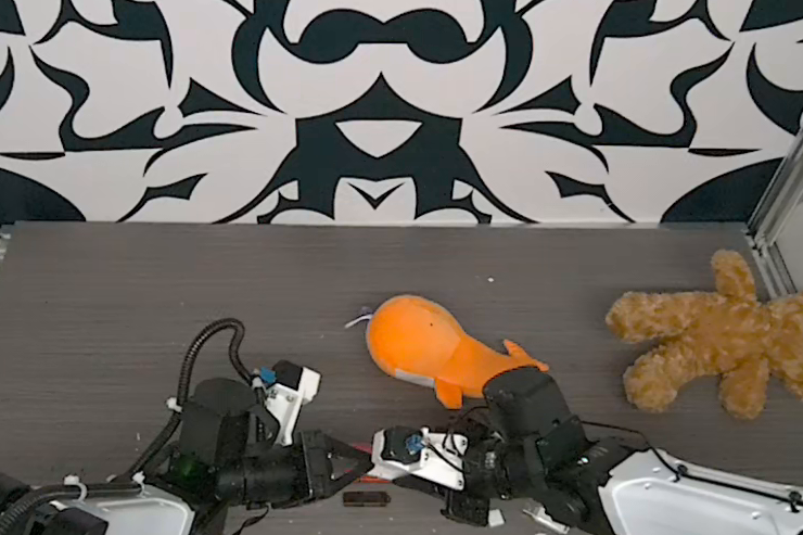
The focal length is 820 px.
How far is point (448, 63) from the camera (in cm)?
105.7
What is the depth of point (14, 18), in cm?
99.9
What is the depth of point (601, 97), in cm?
109.9
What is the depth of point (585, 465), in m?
0.684
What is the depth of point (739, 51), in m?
1.049
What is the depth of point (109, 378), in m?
0.728
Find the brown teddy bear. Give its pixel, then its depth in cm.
(800, 344), 100.0 cm
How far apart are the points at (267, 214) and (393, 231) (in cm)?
19.4
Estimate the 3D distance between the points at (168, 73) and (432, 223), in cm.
44.1
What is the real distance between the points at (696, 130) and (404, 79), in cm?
42.1
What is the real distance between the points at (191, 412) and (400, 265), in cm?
58.0
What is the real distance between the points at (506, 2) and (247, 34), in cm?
31.8
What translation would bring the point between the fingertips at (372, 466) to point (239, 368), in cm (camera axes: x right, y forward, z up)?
-13.9, -3.0, 10.6
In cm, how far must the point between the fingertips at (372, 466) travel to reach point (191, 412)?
23.6
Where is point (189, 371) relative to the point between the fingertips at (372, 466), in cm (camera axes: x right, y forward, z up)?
-16.9, -14.9, 11.0
